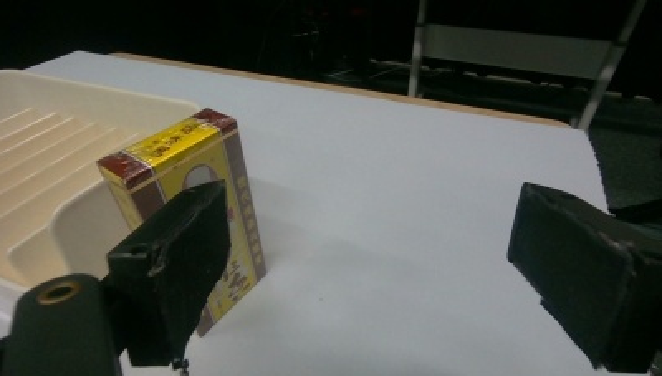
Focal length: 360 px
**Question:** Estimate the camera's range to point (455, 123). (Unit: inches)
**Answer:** 16.2 inches

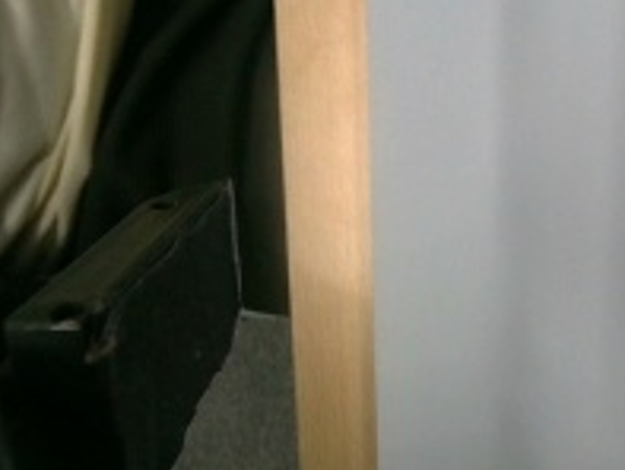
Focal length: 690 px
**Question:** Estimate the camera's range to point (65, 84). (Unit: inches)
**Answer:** 10.9 inches

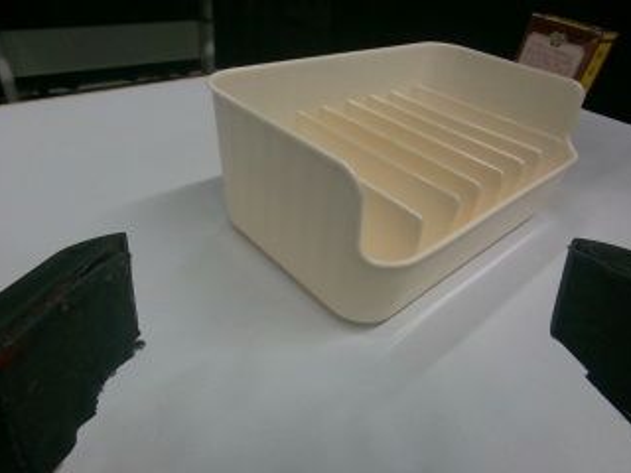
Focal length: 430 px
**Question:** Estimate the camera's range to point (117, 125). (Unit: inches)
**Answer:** 14.9 inches

